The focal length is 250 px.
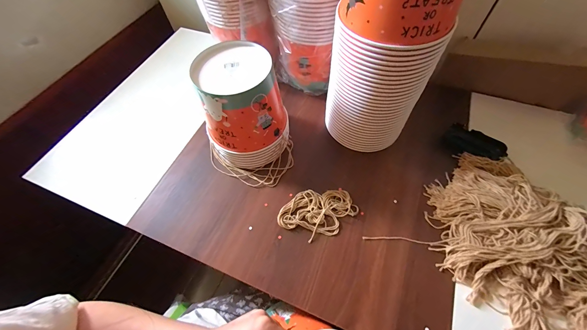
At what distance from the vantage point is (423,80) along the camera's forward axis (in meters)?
0.412

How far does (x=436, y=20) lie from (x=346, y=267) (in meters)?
0.368

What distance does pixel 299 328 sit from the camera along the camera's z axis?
1.195 ft

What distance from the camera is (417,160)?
508 millimetres

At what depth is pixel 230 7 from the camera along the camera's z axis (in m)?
0.508

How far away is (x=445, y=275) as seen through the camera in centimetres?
39.3

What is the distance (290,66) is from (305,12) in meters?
0.140

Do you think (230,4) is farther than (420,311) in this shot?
Yes

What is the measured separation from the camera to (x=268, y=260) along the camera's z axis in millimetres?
419

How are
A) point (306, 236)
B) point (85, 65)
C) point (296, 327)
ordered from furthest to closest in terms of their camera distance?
point (85, 65), point (306, 236), point (296, 327)

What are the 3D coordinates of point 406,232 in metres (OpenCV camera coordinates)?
(0.198, 0.118, 0.431)

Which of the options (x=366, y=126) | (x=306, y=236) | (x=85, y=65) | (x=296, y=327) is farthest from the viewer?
(x=85, y=65)

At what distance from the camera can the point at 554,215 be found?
1.261 ft

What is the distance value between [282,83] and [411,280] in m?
0.498

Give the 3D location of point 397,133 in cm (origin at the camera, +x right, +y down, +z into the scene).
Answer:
(21.4, -6.6, 50.9)

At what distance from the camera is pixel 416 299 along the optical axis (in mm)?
378

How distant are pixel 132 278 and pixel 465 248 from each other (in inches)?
54.55

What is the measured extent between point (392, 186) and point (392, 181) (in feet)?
0.039

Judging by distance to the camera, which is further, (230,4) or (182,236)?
(230,4)

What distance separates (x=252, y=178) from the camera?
49.4cm

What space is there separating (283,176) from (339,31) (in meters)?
0.270

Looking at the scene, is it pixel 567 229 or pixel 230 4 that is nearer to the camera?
pixel 567 229

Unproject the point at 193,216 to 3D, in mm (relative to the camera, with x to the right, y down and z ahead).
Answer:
(-187, 97, 462)
